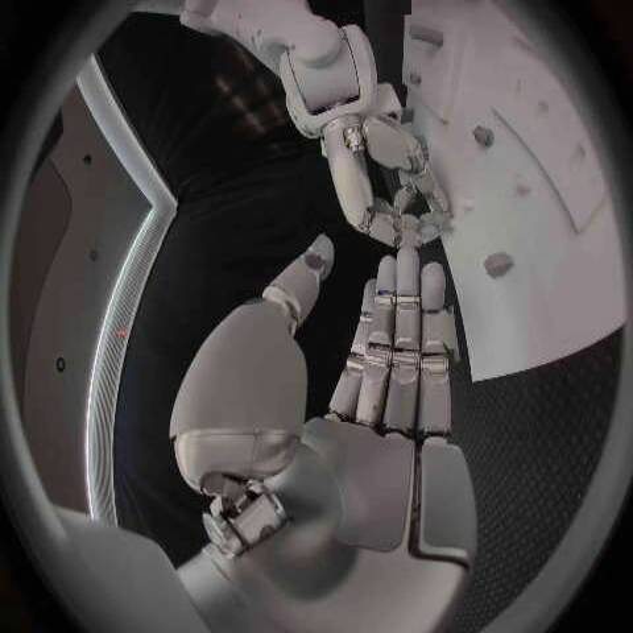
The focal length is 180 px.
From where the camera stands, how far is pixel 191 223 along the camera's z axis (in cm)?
117.9

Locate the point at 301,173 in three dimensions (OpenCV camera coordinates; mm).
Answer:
(-112, -681, 936)

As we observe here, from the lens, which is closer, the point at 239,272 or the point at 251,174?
the point at 239,272

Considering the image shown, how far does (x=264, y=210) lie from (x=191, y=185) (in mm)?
1006

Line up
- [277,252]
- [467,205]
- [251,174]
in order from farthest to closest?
[251,174] → [277,252] → [467,205]

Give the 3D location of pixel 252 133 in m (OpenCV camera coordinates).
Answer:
(-0.479, -1.035, 0.963)

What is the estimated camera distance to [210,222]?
3.558 feet

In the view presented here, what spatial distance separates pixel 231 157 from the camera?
1087 millimetres

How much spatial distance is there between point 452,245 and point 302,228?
0.698m

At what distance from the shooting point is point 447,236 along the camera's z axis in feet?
0.653

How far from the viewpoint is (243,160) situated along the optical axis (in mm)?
1122

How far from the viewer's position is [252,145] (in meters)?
1.036

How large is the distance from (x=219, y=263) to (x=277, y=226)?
374mm

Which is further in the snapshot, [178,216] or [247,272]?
[178,216]

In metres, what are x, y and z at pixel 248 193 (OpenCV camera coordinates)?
(-0.487, -0.671, 1.054)

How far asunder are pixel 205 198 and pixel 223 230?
2.040 ft

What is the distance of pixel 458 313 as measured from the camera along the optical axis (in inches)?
8.09

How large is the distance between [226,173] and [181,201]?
602 millimetres

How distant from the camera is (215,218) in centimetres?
108.2

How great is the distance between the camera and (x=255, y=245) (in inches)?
33.76

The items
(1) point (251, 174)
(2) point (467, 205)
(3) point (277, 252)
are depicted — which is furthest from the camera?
(1) point (251, 174)

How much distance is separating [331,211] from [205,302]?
734 millimetres

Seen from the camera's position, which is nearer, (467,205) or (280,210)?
(467,205)
